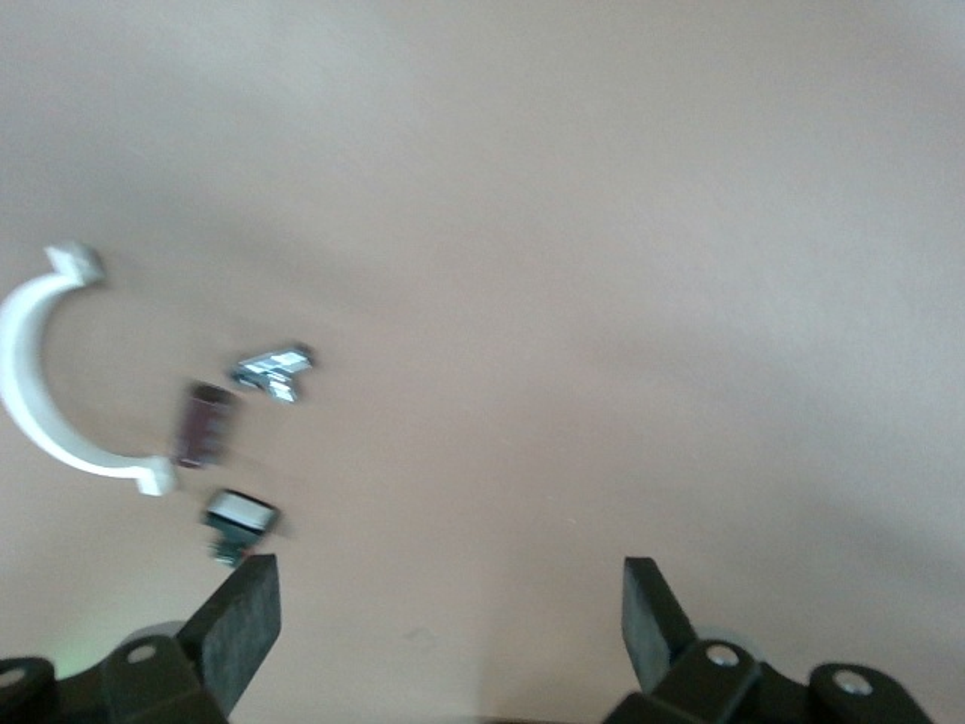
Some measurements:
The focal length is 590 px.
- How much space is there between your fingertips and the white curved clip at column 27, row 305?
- 43.8 centimetres
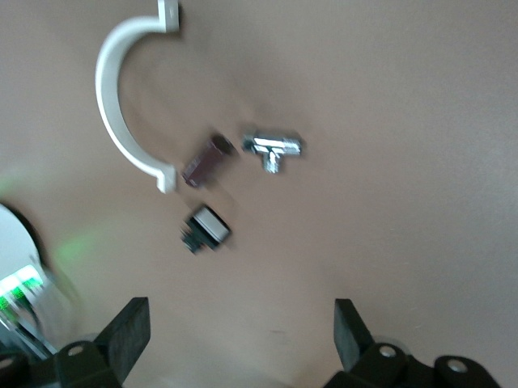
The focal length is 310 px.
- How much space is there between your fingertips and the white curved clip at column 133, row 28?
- 29.4 centimetres
